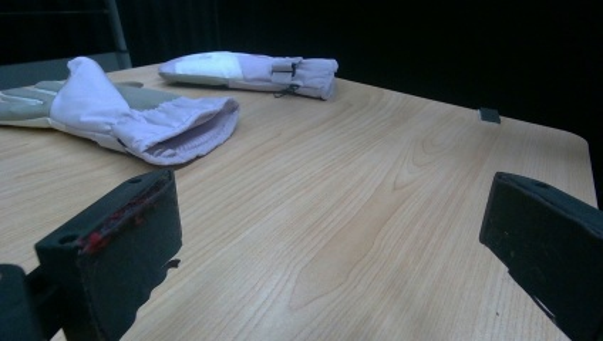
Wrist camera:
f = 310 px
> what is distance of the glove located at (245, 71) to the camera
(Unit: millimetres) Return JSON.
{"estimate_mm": 407}
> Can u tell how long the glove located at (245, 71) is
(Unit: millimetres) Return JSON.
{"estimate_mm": 223}
